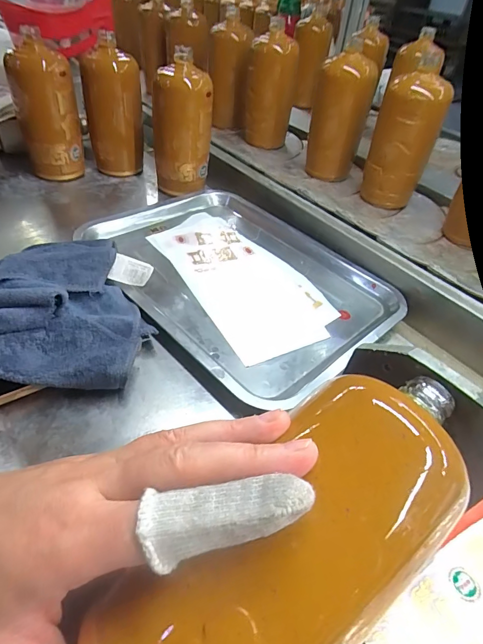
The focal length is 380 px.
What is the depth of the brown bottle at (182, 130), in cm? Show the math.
Edge pixels: (182, 45), (182, 195)
Actual size ≈ 22.1 cm
Size in pixels = 195 - 45 = 150 px
Depth = focal length × actual size / size in pixels = 380 × 22.1 / 150 = 56.0 cm
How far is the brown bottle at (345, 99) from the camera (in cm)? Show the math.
Edge pixels: (359, 34), (317, 179)
Actual size ≈ 24.4 cm
Size in pixels = √((359 - 317)² + (179 - 34)²) = 151 px
Depth = focal length × actual size / size in pixels = 380 × 24.4 / 151 = 61.4 cm
